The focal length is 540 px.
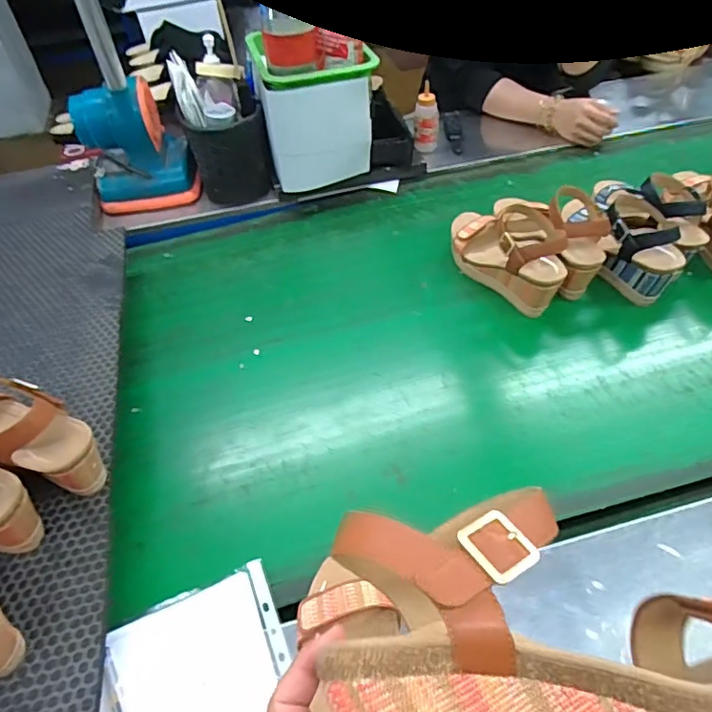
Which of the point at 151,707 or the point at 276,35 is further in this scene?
the point at 276,35

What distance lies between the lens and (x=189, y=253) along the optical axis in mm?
1025

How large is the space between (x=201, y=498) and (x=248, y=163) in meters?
0.667

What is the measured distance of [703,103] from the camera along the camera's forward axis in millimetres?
1531

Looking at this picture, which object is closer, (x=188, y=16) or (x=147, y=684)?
(x=147, y=684)

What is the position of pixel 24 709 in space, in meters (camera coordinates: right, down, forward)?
(-0.282, 0.301, 0.462)

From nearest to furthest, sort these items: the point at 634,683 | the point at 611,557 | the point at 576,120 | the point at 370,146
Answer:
the point at 634,683 < the point at 611,557 < the point at 370,146 < the point at 576,120

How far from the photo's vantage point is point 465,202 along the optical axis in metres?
1.058

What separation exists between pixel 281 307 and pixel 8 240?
1.639 ft

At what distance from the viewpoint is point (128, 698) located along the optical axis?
0.504m

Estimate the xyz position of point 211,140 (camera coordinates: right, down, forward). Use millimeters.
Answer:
(-266, -395, 1000)

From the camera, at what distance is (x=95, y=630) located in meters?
0.505

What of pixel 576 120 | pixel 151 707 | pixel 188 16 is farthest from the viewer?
pixel 188 16

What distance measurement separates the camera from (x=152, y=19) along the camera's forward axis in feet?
5.147

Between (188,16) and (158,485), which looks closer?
(158,485)

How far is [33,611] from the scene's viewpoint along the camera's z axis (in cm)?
51.4

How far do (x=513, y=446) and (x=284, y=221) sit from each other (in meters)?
0.625

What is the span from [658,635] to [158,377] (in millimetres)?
703

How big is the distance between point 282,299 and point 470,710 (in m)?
0.763

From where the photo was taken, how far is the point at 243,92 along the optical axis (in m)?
1.009

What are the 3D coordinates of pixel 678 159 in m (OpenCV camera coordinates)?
(0.644, -0.392, 1.087)

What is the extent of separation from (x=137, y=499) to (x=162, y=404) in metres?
0.147

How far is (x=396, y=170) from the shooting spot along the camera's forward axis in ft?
3.573
